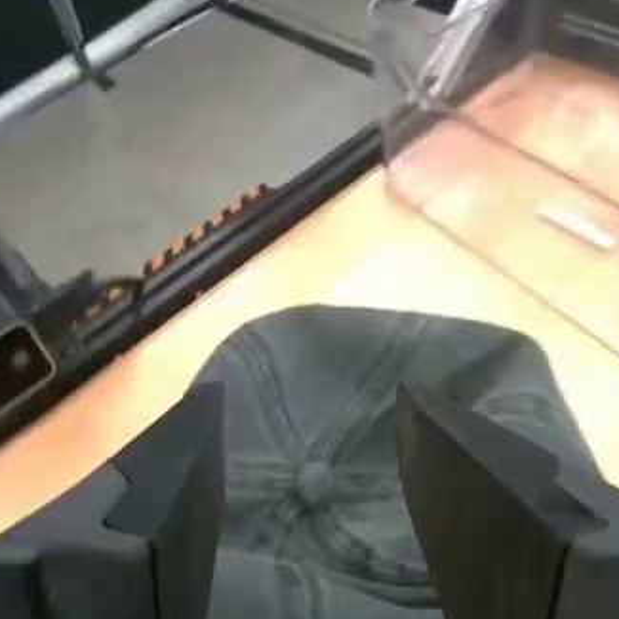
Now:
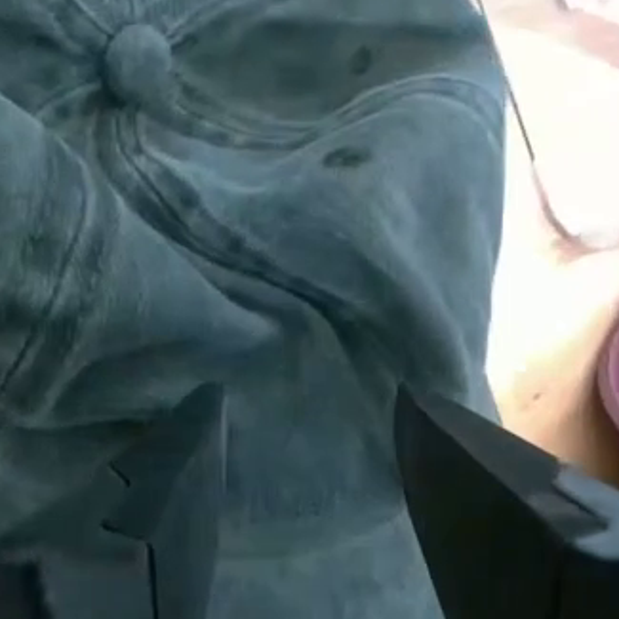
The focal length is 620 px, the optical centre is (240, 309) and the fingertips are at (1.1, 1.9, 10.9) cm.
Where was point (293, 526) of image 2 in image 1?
out of view
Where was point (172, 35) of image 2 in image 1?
[326, 457]
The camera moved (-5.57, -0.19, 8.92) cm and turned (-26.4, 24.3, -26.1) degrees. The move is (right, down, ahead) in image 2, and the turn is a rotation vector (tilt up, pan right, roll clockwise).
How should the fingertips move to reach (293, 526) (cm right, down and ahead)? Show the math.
Match in image 1: out of view, so can't triangulate
Estimated depth ≈ 13.8 cm
Right of the camera = (x - centre x) · depth / focal length = (293 - 240) · 13.8 / 620 = 1.2 cm
Down from the camera = (y - centre y) · depth / focal length = (526 - 309) · 13.8 / 620 = 4.8 cm
Offset = (right, down, depth) - fingertips = (1.2, 4.8, 13.8) - (1.1, 1.9, 10.9) = (0.1, 2.9, 2.9) cm
Between the fingers? no
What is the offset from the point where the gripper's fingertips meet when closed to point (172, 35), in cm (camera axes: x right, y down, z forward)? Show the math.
Match in image 1: (326, 457)
Lens distortion: small
Corrected for the turn = (326, 457) rotated by (26.4, -24.3, 26.1) degrees = (52, 132)
Shift in x = 52 - 172 = -120 px
Pixels from centre = 52 - 240 = -188 px
Depth = (focal length · move right - pixels from centre · move ahead) / shift = (620 · (-5.57) - (-188) · 8.92) / (-120) = (-3453.4 - (-1676.96)) / (-120) = -1776.44 / (-120) = 14.8 cm
Right of the camera = (x - centre x) · depth / focal length = (172 - 240) · 14.8 / 620 = -1.6 cm
Down from the camera = (y - centre y) · depth / focal length = (35 - 309) · 14.8 / 620 = -6.5 cm
Offset = (right, down, depth) - fingertips = (-1.6, -6.5, 14.8) - (1.1, 1.9, 10.9) = (-2.7, -8.4, 3.9) cm
Between the fingers? no
